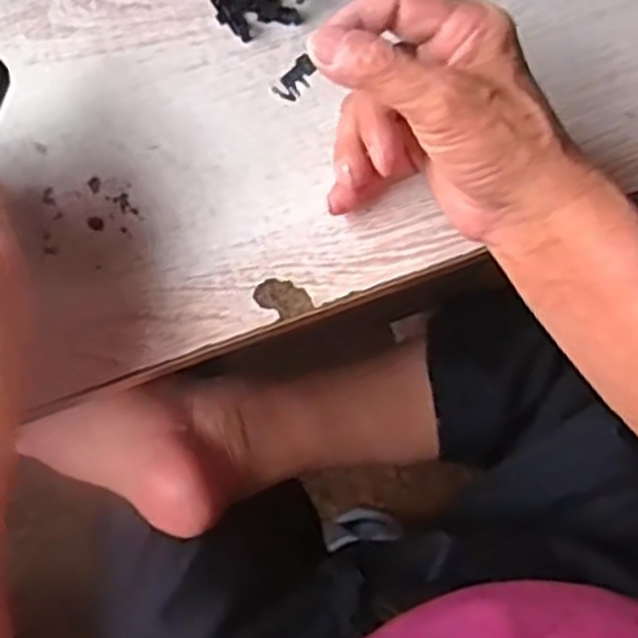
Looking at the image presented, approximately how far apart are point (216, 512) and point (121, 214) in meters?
0.227

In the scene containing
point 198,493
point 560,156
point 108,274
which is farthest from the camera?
point 198,493

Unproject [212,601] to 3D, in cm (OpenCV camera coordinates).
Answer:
(-6.5, 16.8, 52.1)

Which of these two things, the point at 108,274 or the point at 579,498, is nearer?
the point at 108,274

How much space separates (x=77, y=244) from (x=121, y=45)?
0.112m

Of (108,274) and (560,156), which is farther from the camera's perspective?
(108,274)

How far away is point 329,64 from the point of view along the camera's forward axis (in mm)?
358

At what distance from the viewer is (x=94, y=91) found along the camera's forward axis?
423 mm

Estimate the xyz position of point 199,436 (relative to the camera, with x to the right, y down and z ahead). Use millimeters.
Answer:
(-81, 78, 574)

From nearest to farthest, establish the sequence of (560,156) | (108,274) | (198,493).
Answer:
1. (560,156)
2. (108,274)
3. (198,493)

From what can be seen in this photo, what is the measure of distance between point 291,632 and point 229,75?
0.300 metres

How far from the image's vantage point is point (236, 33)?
1.452 feet

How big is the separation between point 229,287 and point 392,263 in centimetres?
8.0

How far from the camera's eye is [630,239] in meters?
0.365

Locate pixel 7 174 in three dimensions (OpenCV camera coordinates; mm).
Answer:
(-153, -70, 402)

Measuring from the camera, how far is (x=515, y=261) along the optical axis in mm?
392

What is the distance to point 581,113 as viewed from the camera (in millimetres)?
470

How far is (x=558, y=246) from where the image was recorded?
0.372m

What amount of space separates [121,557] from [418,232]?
0.325m

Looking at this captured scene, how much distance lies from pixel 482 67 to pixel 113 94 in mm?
182

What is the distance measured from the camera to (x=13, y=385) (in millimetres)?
332

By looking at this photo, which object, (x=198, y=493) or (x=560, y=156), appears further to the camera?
(x=198, y=493)

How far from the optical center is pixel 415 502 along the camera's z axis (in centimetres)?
115.5
